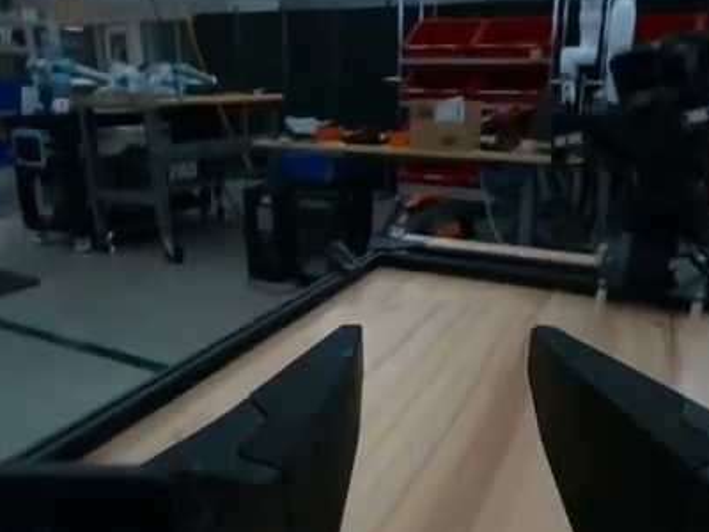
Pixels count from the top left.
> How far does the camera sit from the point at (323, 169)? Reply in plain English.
Its depth is about 3.43m.
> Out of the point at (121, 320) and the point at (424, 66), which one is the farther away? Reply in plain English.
It would be the point at (424, 66).
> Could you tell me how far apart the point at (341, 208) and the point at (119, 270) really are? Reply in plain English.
They're about 1.46m apart.
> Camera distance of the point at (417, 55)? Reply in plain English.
Looks like 4.13m.
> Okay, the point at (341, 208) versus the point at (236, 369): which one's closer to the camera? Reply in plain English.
Pretty sure it's the point at (236, 369).
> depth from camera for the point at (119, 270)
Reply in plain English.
The depth is 3.56m.
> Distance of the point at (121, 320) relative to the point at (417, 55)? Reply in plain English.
Around 2.71m.
